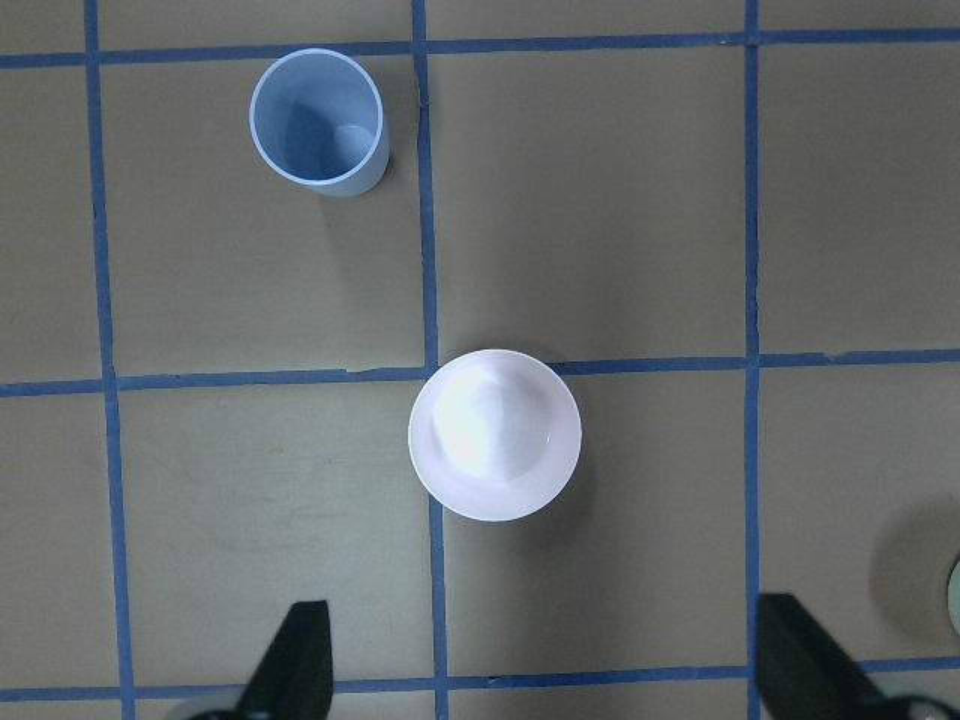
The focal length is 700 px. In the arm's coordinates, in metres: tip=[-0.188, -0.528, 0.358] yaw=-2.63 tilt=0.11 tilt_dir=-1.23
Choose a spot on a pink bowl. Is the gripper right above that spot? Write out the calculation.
Pink bowl: at (495, 435)
Spot straight below the gripper: (496, 437)
Offset right in the picture: about 0.000 m
Offset up in the picture: about 0.001 m
Picture right, in the arm's axes = (cos(yaw), sin(yaw)) = (cos(-2.63), sin(-2.63)) = (-0.872, -0.490)
Picture up, in the arm's axes = (-sin(yaw), cos(yaw)) = (0.490, -0.872)
Move = offset right * picture right + offset up * picture up = 0.000 * (-0.872, -0.490) + 0.001 * (0.490, -0.872) = (0.000, -0.001) m
Target = tip + move = (-0.188, -0.528) + (0.000, -0.001) = (-0.188, -0.529) m
Length of the move = sqrt(0.000^2 + (-0.001)^2) = 0.001 m
Lined up (within 0.02 m)? 0.001 < 0.02, so yes
